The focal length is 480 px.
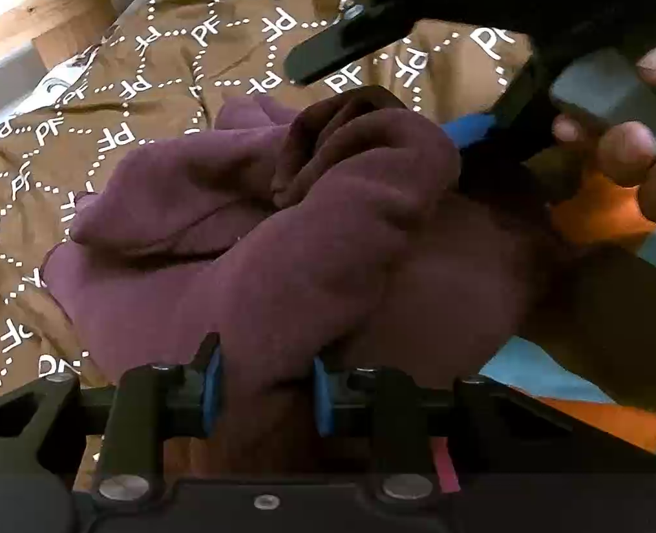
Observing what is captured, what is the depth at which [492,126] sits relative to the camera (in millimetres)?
222

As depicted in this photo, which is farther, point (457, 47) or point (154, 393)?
point (457, 47)

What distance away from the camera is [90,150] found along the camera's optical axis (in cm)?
36.8

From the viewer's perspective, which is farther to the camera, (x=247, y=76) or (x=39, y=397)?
(x=247, y=76)

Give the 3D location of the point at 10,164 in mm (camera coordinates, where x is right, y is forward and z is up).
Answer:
(-288, 365, 90)

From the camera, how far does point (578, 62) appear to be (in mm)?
146

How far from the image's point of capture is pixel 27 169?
35.4 centimetres

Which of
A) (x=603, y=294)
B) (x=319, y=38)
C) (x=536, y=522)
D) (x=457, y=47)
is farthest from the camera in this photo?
(x=457, y=47)

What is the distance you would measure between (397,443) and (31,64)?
0.631 metres

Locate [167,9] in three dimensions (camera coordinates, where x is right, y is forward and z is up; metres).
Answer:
(-0.164, 0.435, 0.270)

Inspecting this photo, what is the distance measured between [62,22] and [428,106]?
47.6 cm

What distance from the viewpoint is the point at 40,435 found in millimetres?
68

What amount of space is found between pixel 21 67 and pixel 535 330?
61.7 cm

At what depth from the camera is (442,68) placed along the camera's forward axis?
12.26 inches

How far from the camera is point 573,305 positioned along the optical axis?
19.8cm

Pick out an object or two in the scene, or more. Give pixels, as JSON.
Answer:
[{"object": "crumpled maroon garment", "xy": [262, 226]}]

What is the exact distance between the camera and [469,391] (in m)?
0.095

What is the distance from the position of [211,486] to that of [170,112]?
0.386m
